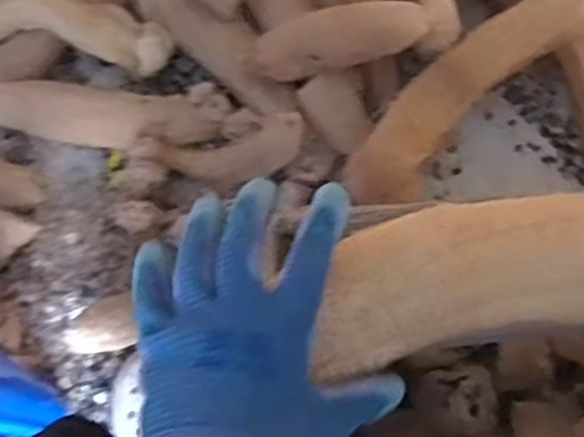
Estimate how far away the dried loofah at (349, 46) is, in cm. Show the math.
Edge pixels: (248, 61), (426, 16)
Physical size ≈ 19.6 cm
Apparent size = √((426 − 248)² + (61 − 16)²) = 184 px
Focal length ≈ 740 px
Distance from the camera = focal length × physical size ÷ apparent size = 740 × 19.6 ÷ 184 = 78.8 cm
